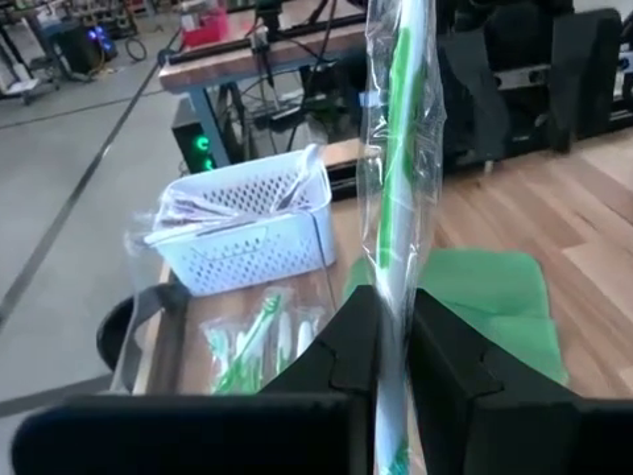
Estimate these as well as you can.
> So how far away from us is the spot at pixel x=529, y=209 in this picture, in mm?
497
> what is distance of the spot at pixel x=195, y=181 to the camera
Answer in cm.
54.8
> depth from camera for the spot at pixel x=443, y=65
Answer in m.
0.215
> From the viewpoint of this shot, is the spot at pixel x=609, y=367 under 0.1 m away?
No
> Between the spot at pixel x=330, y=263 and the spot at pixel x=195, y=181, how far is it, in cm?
20.2
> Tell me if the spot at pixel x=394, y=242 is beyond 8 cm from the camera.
Yes
